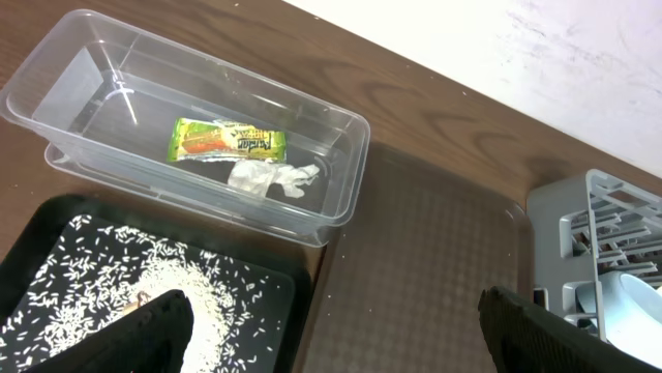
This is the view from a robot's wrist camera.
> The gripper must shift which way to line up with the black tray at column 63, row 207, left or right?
left
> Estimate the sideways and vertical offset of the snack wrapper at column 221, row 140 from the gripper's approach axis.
left: 0.136m; down: 0.057m
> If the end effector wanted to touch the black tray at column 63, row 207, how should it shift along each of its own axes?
left: 0.280m; down: 0.099m; forward: 0.228m
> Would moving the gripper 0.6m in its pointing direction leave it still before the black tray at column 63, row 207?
no
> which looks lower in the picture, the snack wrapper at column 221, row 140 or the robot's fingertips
the robot's fingertips
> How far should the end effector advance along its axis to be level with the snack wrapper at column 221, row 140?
about 0.321m
